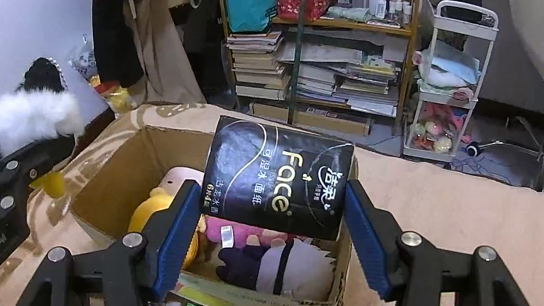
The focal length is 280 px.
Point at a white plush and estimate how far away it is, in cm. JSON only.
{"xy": [47, 120], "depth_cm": 10.8}
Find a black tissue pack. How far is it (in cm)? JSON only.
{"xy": [269, 177], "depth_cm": 11.6}
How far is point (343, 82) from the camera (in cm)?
102.3
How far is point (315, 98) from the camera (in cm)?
104.6
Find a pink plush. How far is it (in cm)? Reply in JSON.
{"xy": [241, 232], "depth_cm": 25.2}
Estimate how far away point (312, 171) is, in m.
0.116
